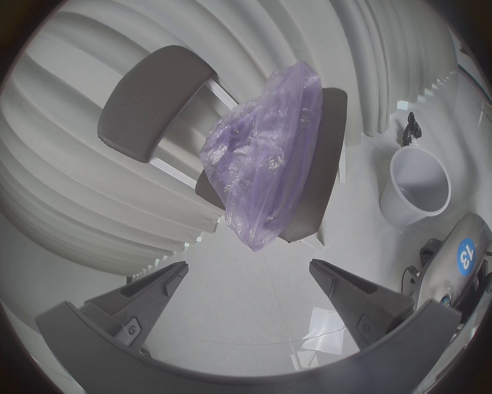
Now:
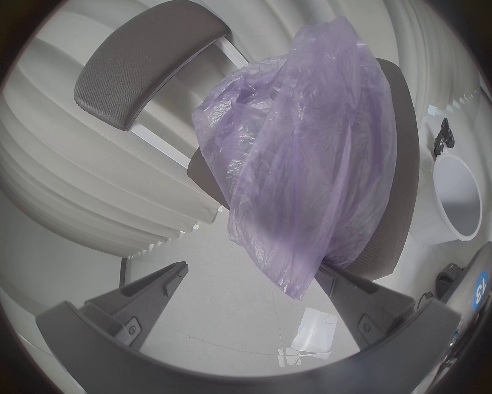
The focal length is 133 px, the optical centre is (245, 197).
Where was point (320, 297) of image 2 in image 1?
[313, 284]
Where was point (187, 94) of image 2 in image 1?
[188, 129]
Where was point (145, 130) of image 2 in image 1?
[158, 160]
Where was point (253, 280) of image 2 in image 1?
[255, 277]
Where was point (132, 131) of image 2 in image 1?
[150, 162]
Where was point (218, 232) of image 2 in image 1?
[220, 240]
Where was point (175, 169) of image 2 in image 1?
[184, 189]
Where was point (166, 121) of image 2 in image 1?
[172, 150]
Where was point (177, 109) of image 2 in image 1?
[180, 140]
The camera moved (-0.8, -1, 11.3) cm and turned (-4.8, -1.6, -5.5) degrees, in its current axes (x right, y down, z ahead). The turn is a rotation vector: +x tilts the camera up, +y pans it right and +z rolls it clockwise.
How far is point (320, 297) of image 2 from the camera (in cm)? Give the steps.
Match in image 1: (313, 284)
Lens distortion: too large to triangulate
Depth by eye ≈ 36.3 cm
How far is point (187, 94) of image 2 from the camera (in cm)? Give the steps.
Match in image 1: (188, 129)
Lens distortion: too large to triangulate
Depth by eye ≈ 29.1 cm
